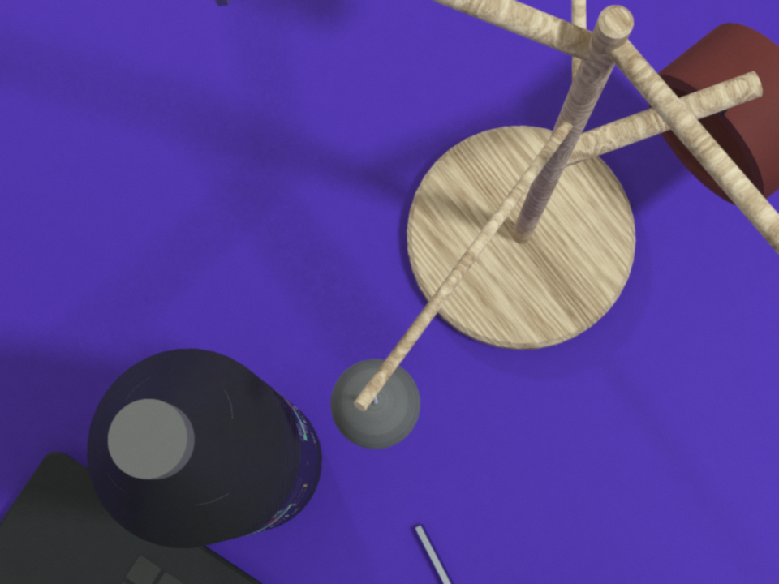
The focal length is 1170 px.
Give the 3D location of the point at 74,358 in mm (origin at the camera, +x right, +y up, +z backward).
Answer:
(-205, -43, -761)

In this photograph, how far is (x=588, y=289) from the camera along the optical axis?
0.750 metres

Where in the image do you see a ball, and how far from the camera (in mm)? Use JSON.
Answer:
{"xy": [379, 416], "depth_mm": 500}

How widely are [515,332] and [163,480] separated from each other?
33.5cm

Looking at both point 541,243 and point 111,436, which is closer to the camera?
point 111,436

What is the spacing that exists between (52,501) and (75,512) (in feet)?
0.054

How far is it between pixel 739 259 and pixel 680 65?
176 mm

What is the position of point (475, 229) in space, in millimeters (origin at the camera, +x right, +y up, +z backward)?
(56, 41, -758)

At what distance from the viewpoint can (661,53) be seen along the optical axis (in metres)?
0.791

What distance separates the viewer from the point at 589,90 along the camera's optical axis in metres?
0.469

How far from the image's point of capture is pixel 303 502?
700 millimetres

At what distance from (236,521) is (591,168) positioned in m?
0.370

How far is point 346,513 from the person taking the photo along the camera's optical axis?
742mm

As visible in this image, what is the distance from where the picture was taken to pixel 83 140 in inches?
30.96

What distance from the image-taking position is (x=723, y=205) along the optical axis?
773mm

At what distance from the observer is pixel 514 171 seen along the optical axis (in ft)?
2.507

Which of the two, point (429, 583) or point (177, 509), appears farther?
point (429, 583)

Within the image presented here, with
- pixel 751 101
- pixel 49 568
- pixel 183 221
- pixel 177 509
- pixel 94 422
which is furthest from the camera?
pixel 183 221
